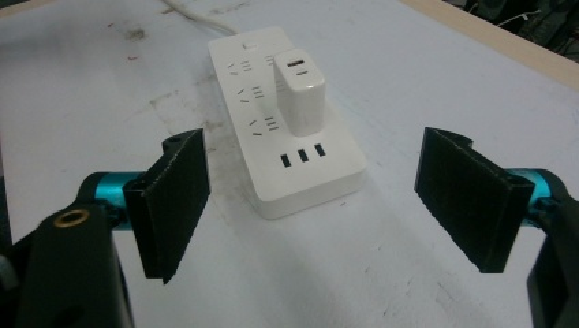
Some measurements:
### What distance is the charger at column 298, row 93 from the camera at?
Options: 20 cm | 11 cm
20 cm

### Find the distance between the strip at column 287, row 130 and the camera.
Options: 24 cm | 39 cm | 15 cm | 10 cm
24 cm

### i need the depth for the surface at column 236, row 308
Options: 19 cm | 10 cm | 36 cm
19 cm

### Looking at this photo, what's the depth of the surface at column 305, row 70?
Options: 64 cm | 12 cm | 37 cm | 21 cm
21 cm

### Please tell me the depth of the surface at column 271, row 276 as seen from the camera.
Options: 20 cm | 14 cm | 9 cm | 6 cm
20 cm

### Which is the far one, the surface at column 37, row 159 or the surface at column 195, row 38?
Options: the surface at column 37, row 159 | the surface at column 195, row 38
the surface at column 195, row 38

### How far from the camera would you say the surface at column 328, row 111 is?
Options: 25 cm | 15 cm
25 cm

